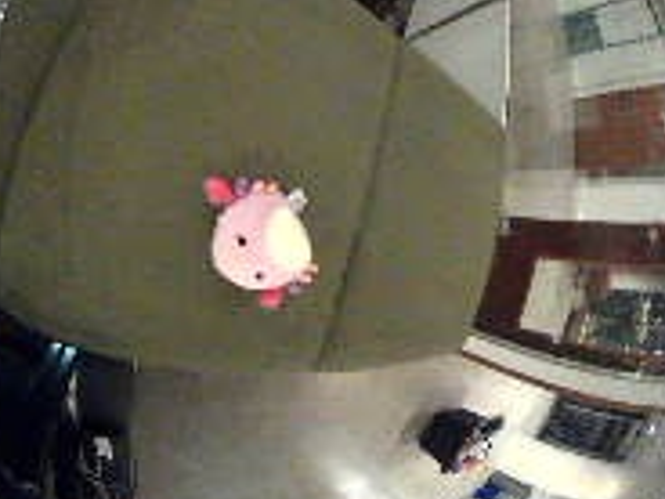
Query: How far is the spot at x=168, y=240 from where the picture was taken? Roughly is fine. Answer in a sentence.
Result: The distance between the lens and the spot at x=168, y=240 is 34 cm.
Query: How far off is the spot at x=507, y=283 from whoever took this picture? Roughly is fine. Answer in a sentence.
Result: The spot at x=507, y=283 lies at roughly 165 cm from the camera.
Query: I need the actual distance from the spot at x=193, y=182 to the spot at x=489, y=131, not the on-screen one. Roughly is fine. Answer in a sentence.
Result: Measured point to point, the spot at x=193, y=182 and the spot at x=489, y=131 are 83 cm apart.
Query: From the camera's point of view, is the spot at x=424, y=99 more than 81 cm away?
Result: No.
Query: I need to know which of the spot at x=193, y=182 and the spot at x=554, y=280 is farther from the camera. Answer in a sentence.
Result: Of the two, the spot at x=193, y=182 and the spot at x=554, y=280, the farther is the spot at x=554, y=280.
